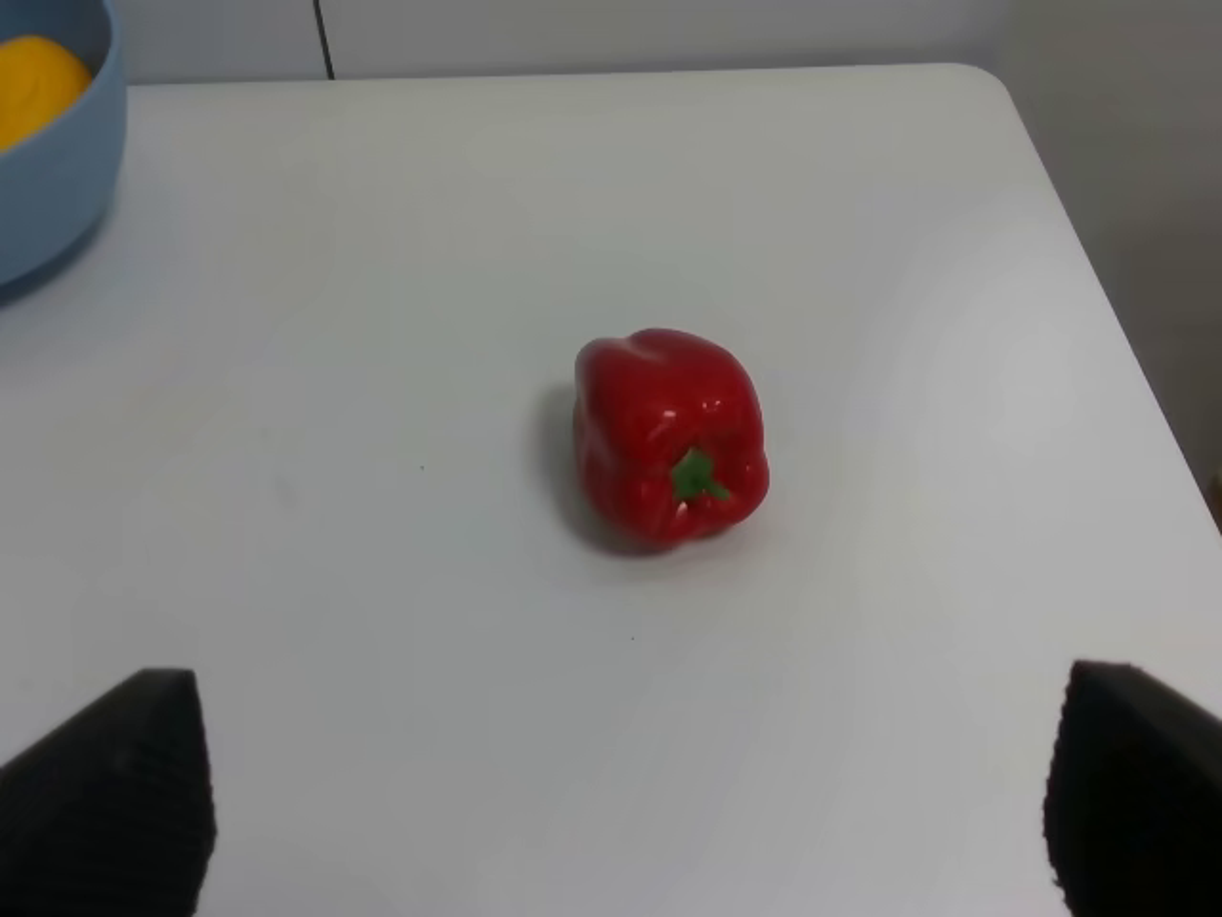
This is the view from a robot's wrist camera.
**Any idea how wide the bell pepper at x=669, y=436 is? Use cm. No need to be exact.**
Somewhere near 7 cm.

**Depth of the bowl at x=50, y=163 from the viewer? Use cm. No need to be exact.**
That's 48 cm.

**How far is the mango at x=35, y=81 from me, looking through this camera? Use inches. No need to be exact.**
21 in from the camera.

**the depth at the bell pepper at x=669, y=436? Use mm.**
It's 418 mm away.

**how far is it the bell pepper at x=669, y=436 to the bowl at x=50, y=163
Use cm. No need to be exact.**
The distance is about 28 cm.

